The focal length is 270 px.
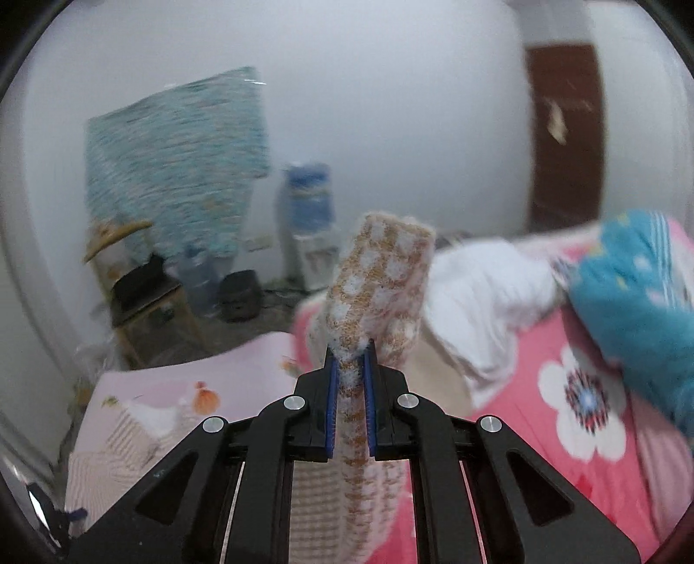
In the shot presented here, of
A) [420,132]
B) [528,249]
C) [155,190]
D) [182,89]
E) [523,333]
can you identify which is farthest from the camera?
[420,132]

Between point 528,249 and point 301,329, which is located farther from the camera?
point 528,249

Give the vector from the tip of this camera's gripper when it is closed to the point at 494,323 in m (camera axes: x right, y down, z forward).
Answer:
(0.239, 0.029, 0.275)

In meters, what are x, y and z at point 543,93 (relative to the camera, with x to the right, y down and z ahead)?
(1.668, -1.674, 1.409)

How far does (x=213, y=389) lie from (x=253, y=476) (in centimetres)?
48.2

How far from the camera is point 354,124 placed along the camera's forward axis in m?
1.369

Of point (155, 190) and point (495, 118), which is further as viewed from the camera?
point (495, 118)

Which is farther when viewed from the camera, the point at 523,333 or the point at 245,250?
the point at 245,250

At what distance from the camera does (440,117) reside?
146.8 centimetres

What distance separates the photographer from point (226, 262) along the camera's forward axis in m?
1.570

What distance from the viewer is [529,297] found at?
0.453 meters

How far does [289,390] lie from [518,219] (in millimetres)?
2467

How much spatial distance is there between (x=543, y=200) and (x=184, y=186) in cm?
283.7

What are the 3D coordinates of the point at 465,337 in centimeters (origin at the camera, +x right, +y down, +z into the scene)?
(16.7, 7.8, 36.5)

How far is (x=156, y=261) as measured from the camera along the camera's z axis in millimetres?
1031

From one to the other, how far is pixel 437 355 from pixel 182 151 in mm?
1622

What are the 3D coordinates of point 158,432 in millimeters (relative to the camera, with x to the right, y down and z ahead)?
(-332, 253, 309)

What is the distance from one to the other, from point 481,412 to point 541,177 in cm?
245.6

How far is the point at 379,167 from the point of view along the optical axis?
1523mm

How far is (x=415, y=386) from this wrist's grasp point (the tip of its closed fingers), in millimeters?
256

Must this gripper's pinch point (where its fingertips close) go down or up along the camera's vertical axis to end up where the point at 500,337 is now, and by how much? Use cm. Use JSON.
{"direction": "down", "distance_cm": 5.1}

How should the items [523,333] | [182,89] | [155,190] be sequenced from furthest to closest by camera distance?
1. [155,190]
2. [182,89]
3. [523,333]

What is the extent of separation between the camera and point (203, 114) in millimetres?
1103

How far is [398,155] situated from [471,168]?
62.4 cm

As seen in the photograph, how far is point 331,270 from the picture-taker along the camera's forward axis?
1595mm

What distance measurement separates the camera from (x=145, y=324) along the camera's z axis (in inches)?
49.95

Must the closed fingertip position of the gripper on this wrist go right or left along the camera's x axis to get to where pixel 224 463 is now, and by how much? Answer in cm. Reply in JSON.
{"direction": "left", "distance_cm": 4.0}
